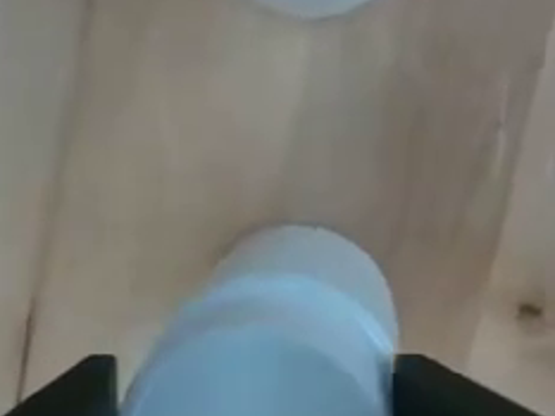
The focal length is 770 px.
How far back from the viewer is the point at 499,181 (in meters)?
0.156

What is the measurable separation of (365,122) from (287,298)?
5.8 centimetres

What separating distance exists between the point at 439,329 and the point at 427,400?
0.232ft

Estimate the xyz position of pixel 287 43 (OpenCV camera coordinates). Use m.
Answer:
(0.001, -0.032, 0.157)

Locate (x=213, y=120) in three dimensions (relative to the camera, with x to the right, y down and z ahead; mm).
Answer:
(-14, -18, 160)

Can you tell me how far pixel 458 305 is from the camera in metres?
0.160

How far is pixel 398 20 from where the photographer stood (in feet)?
0.504

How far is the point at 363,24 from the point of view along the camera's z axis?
155 mm

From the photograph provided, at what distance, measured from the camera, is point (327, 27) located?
0.155 metres

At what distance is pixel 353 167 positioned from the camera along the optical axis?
0.521 feet

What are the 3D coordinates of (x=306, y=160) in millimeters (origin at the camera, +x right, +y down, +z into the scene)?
(5, -9, 159)

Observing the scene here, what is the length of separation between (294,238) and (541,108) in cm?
5.3

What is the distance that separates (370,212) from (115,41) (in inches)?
2.47

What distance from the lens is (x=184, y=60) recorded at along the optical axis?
159 millimetres

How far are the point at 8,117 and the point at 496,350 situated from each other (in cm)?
11.4

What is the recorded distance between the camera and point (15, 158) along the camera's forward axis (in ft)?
0.545

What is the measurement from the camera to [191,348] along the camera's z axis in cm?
10.1

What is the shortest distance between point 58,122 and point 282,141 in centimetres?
4.8
